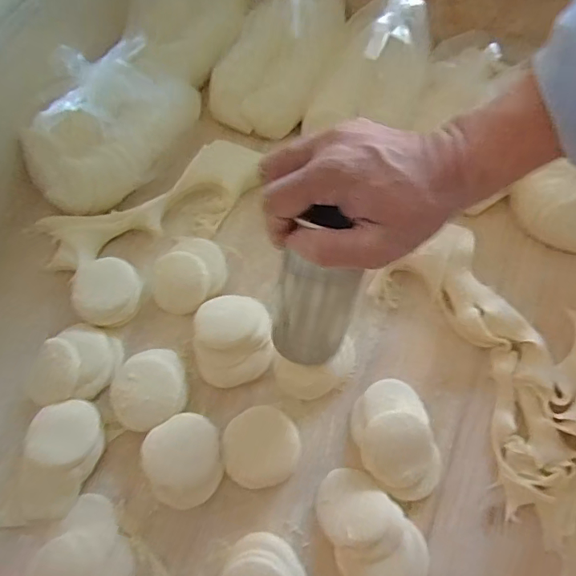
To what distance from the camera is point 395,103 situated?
0.520 metres

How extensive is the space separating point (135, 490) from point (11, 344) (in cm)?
19.0

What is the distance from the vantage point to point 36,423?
0.402 meters

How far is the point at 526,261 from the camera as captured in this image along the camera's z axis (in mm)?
485

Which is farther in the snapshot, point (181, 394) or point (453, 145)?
point (181, 394)

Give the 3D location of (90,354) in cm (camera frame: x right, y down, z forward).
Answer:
(-17.9, 6.1, 42.8)

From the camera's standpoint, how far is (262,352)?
1.409 ft

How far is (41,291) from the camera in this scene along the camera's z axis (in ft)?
1.559

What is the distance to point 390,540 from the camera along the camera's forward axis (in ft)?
1.192

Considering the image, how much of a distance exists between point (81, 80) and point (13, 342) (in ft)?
0.859

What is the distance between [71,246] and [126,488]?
23.5 cm

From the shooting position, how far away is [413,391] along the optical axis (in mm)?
426

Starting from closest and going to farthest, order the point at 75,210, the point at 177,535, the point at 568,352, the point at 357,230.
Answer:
the point at 357,230, the point at 177,535, the point at 568,352, the point at 75,210

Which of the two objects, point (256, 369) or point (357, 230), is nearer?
point (357, 230)

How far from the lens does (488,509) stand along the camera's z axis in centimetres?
39.0

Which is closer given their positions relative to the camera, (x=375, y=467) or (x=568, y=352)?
(x=375, y=467)

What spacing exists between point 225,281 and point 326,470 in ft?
0.659

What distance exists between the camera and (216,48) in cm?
57.4

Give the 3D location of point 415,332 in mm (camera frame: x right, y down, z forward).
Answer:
(123, 43, 455)

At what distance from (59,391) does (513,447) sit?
15.52 inches

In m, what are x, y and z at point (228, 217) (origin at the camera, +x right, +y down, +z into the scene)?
(-0.063, -0.074, 0.497)

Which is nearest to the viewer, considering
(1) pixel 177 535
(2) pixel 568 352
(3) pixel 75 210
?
(1) pixel 177 535

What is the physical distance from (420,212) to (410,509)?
0.268 meters
